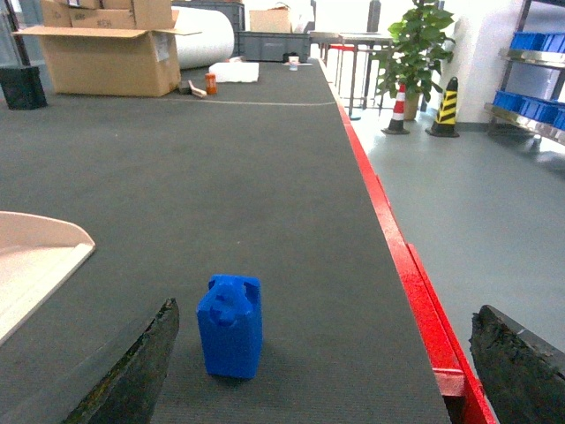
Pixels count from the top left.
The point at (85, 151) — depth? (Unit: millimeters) 875 millimeters.
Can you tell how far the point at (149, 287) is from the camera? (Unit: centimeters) 42.9 centimeters.
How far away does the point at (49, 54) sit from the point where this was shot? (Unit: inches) 54.9 inches.
